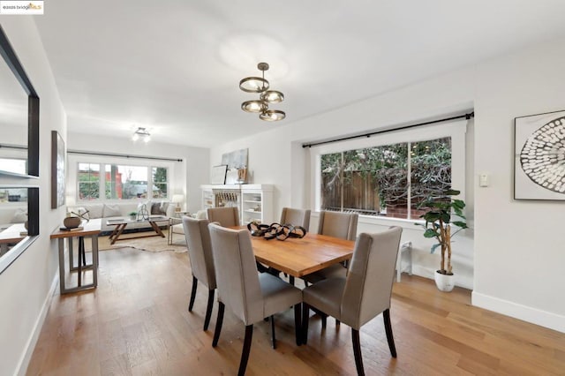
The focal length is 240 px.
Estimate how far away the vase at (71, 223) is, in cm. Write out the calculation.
Edge pixels: (63, 222), (81, 222)
Actual size: about 21.9 cm
Size in the image = 81 - 63 = 18 px
Distance from the camera = focal length * actual size / size in the image = 240 * 21.9 / 18 = 292.0 cm
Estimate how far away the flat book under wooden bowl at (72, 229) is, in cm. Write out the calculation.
Edge pixels: (59, 229), (84, 228)
Actual size: about 30.1 cm
Size in the image = sqrt((84 - 59)^2 + (229 - 228)^2) = 25 px
Distance from the camera = focal length * actual size / size in the image = 240 * 30.1 / 25 = 289.0 cm
